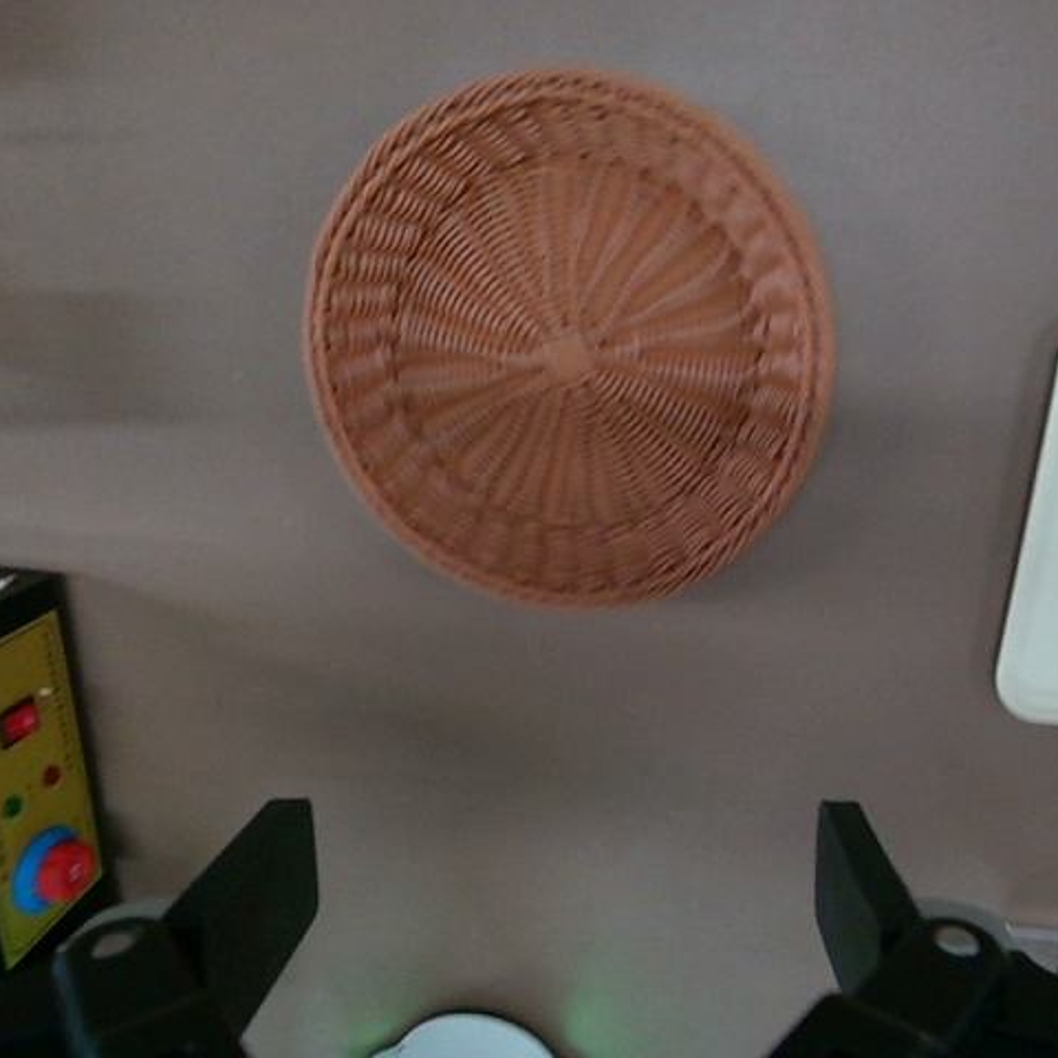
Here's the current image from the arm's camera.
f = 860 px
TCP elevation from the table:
384 millimeters
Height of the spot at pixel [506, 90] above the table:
53 millimeters
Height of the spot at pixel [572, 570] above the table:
32 millimeters
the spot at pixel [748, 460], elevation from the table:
24 millimeters
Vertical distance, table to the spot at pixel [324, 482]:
0 millimeters
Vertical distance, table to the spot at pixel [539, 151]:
16 millimeters
